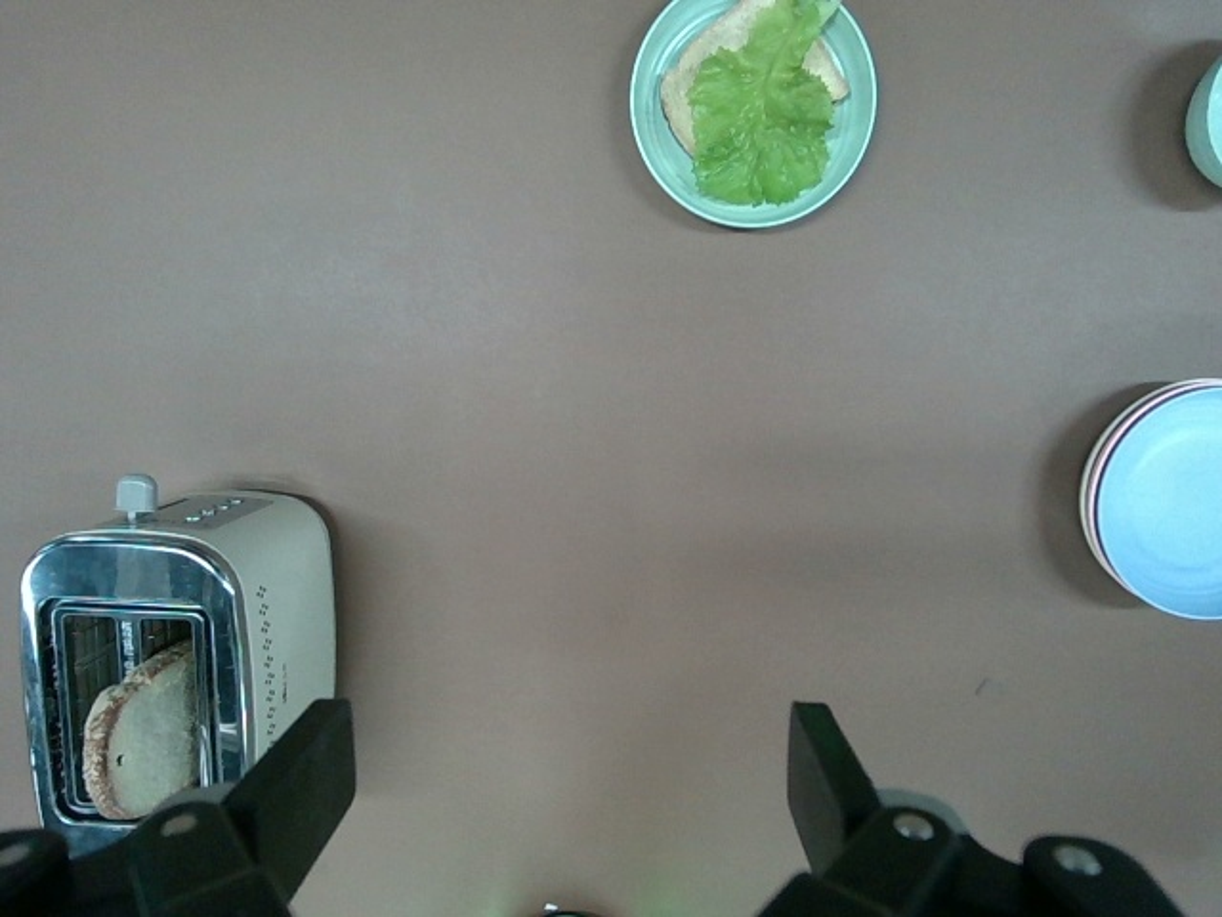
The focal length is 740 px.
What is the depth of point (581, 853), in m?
0.718
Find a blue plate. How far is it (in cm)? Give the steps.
Position in the image: (1169, 501)
Edge pixels: (1158, 407), (1158, 606)
Apparent span = 606 − 407 = 199 px
Actual span ≈ 17.5 cm
Distance = focal length × actual span ÷ apparent span = 740 × 17.5 ÷ 199 = 65.1 cm
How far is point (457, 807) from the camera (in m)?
0.711
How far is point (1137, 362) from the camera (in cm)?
65.4
